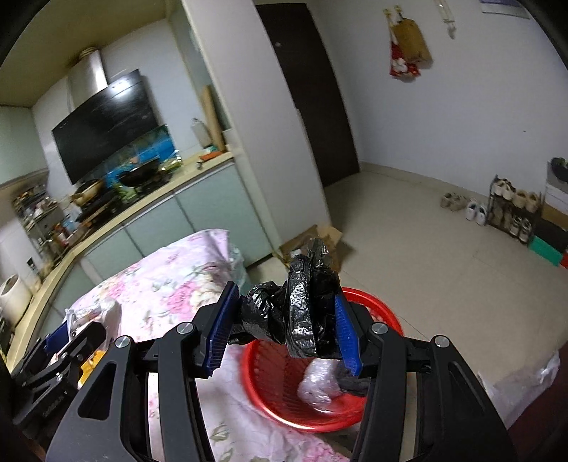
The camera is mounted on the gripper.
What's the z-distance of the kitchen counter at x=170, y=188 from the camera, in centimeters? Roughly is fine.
Roughly 107 cm from the viewpoint.
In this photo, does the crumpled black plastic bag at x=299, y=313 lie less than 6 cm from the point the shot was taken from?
no
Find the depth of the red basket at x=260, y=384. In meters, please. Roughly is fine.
Around 0.23 m.
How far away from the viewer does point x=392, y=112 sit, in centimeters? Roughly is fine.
About 154 cm from the camera.
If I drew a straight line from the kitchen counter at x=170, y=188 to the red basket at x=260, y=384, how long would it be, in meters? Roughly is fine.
I get 1.11 m.
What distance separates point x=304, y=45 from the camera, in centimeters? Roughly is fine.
Estimated at 153 cm.
